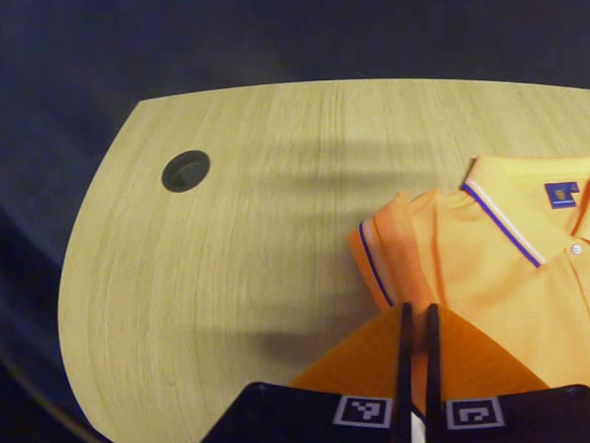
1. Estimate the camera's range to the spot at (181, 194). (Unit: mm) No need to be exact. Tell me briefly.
Roughly 301mm from the viewpoint.
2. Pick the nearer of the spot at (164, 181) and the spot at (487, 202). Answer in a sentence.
Pretty sure it's the spot at (487, 202).
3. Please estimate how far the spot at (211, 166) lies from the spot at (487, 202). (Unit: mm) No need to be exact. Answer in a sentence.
I'd say 261mm.
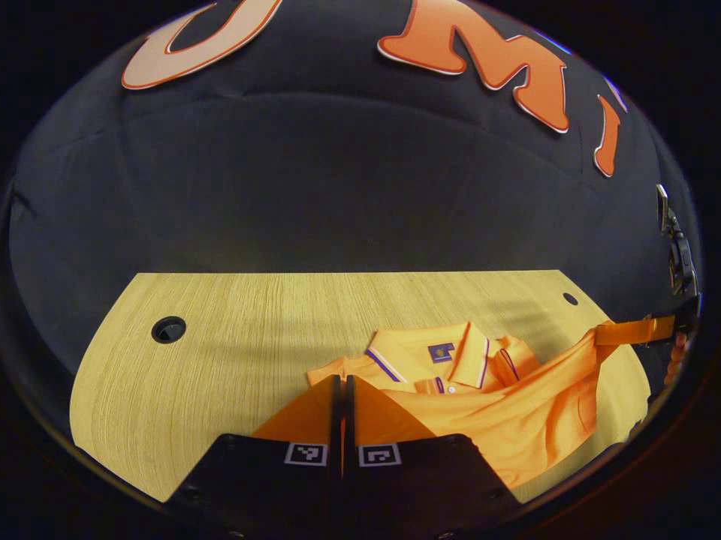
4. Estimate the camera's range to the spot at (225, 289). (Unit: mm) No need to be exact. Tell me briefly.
Roughly 328mm from the viewpoint.
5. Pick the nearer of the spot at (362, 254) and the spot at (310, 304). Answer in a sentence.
Pretty sure it's the spot at (310, 304).
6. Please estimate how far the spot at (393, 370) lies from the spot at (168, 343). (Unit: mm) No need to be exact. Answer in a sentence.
I'd say 283mm.
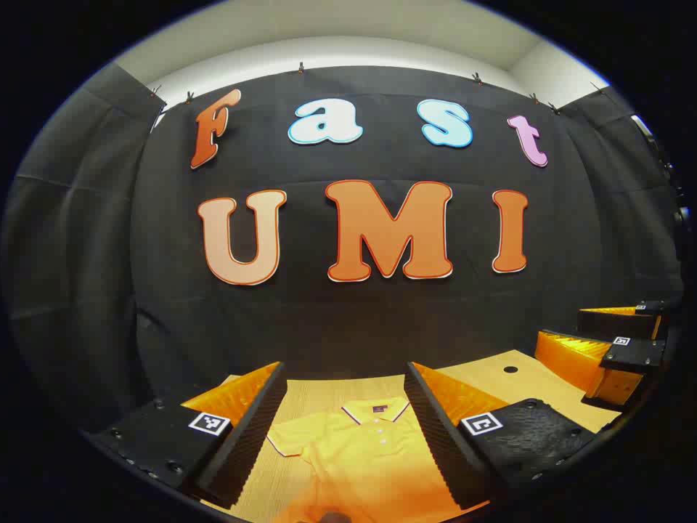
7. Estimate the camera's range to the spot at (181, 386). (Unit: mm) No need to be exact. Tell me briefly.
Roughly 549mm from the viewpoint.
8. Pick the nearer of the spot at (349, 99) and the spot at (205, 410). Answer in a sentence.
Pretty sure it's the spot at (205, 410).
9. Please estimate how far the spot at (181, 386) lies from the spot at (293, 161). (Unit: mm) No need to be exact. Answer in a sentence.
I'd say 975mm.
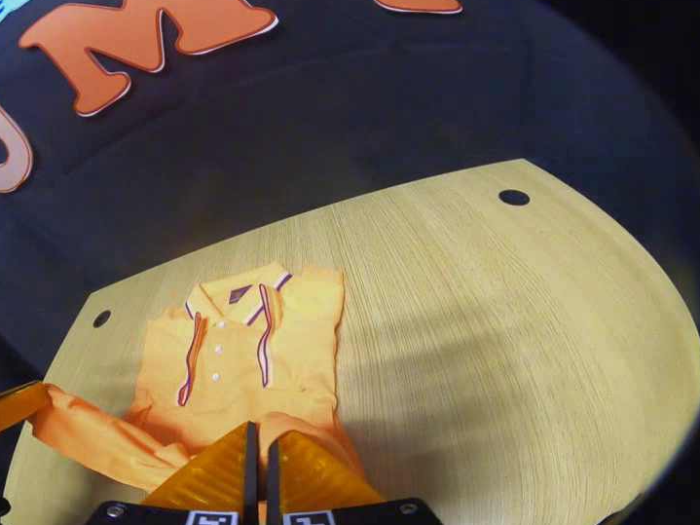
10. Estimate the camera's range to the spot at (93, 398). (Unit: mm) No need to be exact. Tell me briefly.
Roughly 301mm from the viewpoint.
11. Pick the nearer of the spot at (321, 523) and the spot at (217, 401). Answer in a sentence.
Pretty sure it's the spot at (321, 523).
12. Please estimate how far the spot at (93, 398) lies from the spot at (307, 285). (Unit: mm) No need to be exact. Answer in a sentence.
I'd say 369mm.
